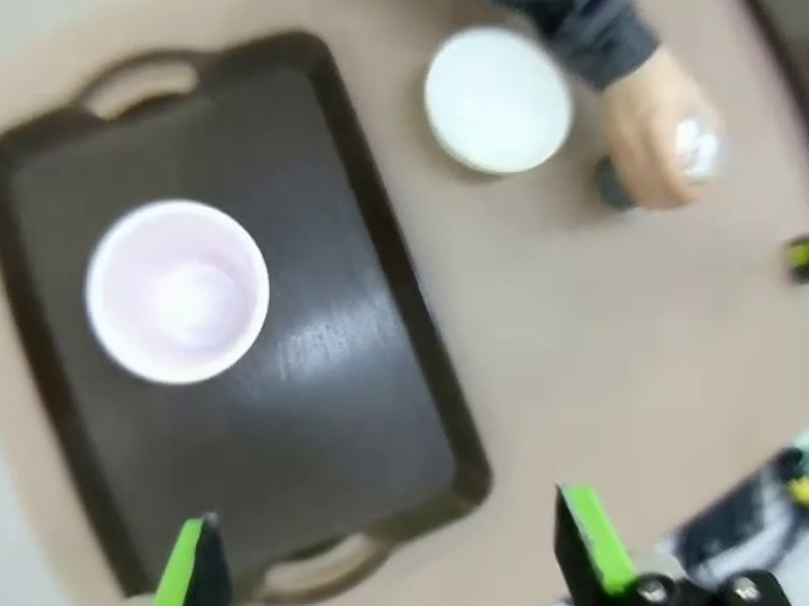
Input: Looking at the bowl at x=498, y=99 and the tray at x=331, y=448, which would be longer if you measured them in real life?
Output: the tray
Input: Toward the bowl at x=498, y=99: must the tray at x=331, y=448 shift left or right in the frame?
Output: right
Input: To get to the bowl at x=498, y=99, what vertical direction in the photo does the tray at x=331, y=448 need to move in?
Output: up
